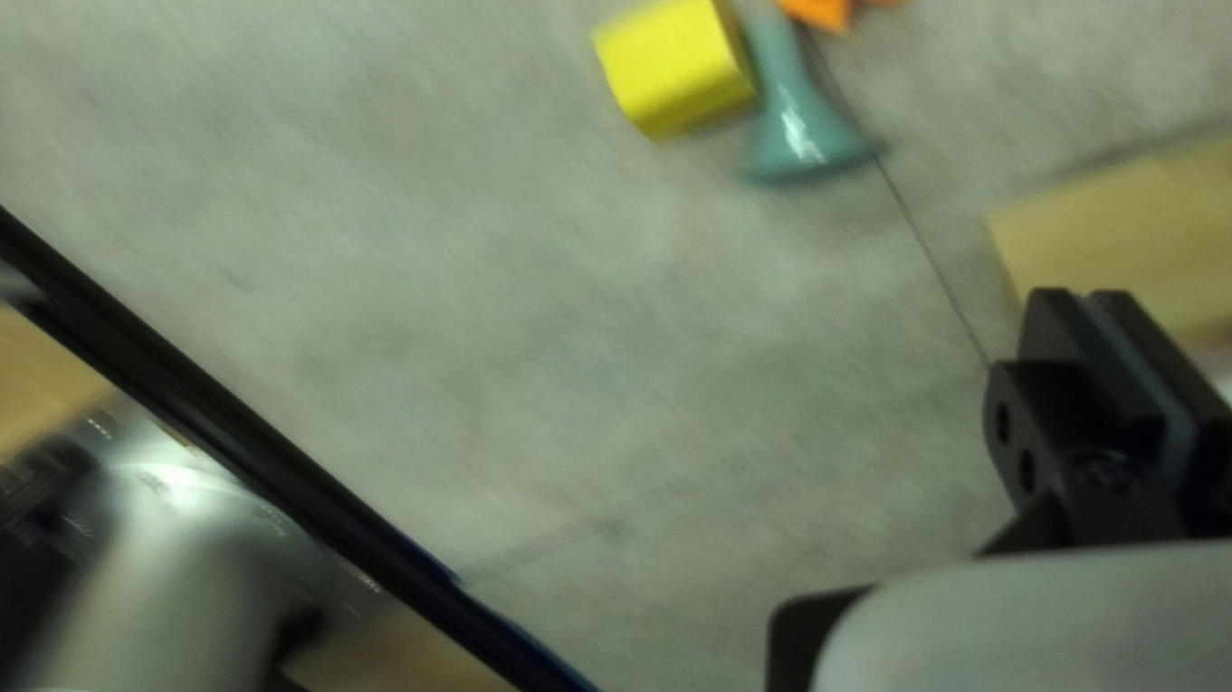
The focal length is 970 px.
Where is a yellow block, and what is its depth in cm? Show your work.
Position in the image: (673, 52)
Edges: (612, 88), (738, 36)
Apparent size = √((738 − 612)² + (88 − 36)²) = 136 px
Real size ≈ 4.3 cm
Depth = focal length × real size ÷ apparent size = 970 × 4.3 ÷ 136 = 30.7 cm
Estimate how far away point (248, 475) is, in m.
0.479
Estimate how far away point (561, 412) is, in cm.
45.4
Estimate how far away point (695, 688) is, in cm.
60.4
